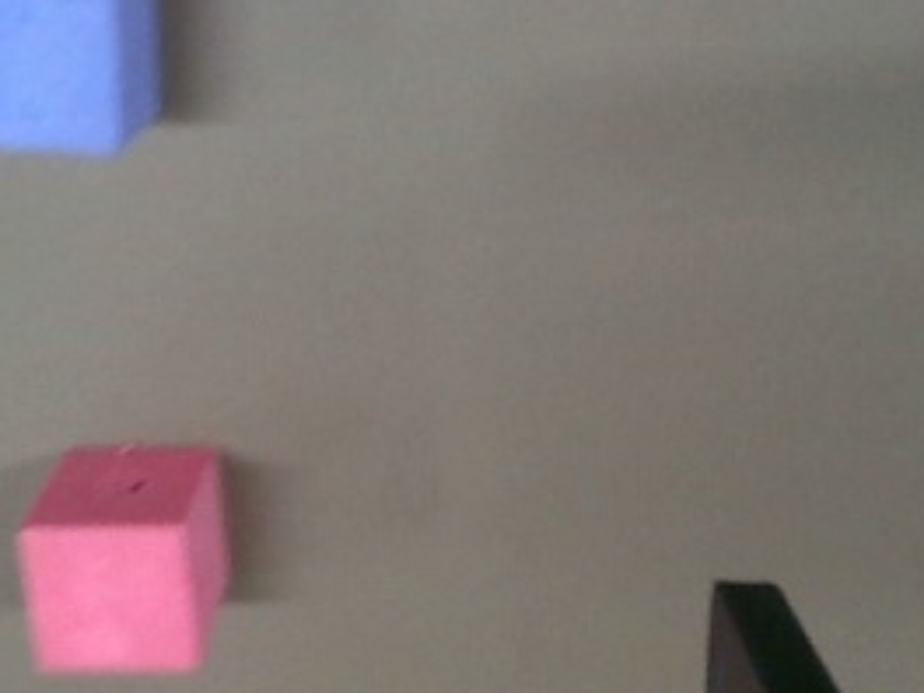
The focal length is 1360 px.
Tell me if the red-pink cube at pixel (124,540) would slide into a 20cm opening without touching the sides. True or false? -> true
Estimate the real-world distance between the red-pink cube at pixel (124,540) and the purple-blue cube at pixel (40,40). -> 18.0cm
